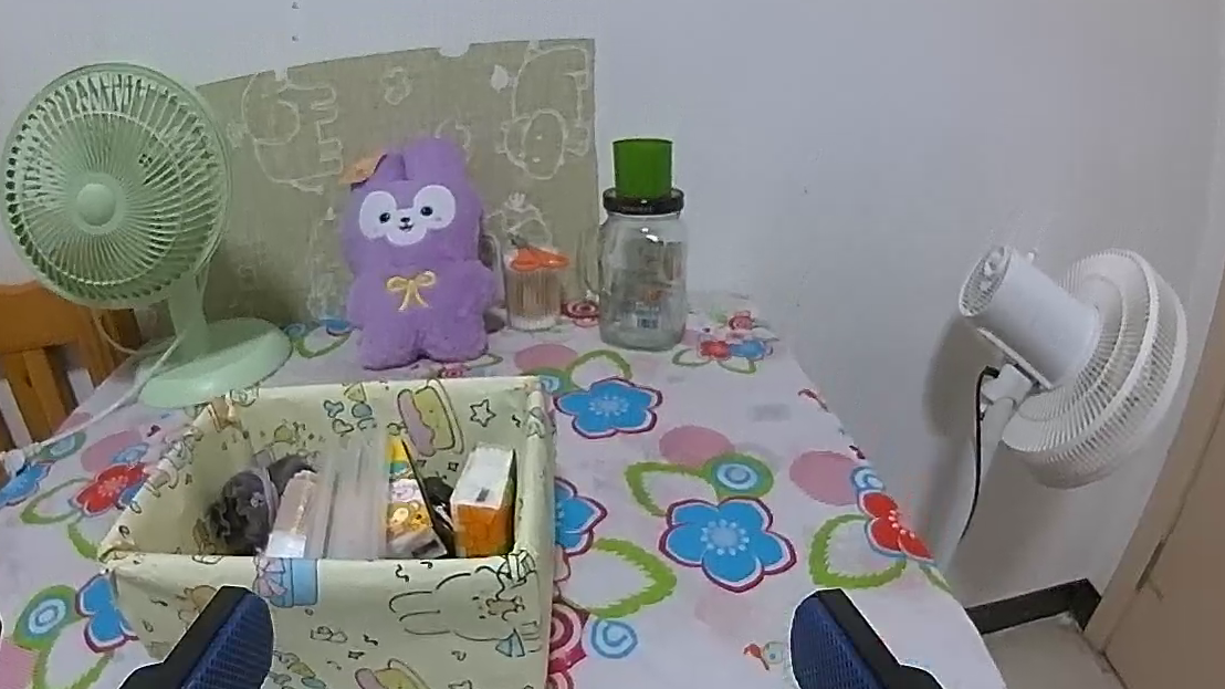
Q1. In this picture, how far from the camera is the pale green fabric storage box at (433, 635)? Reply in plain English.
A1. Looks like 25.9 centimeters.

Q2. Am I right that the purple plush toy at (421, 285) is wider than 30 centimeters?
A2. nope

